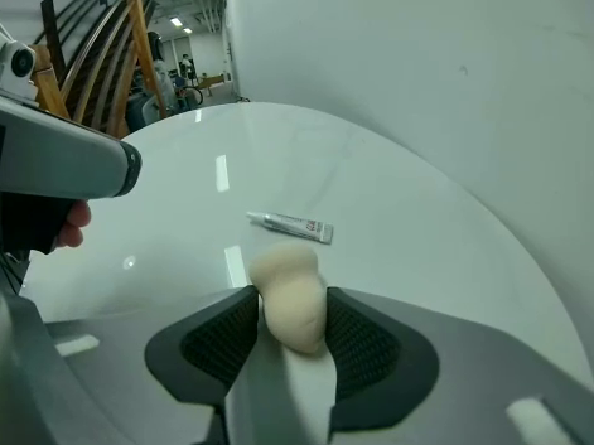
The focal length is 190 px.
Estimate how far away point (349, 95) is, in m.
0.353
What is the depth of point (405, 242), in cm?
14.1
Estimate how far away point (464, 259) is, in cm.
12.2
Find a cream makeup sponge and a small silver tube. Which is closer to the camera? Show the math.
Cream makeup sponge: pixel (288, 296), depth ≈ 9.8 cm
Small silver tube: pixel (290, 225), depth ≈ 15.1 cm
Compare the depths: 9.8 < 15.1
Closer to the camera: cream makeup sponge
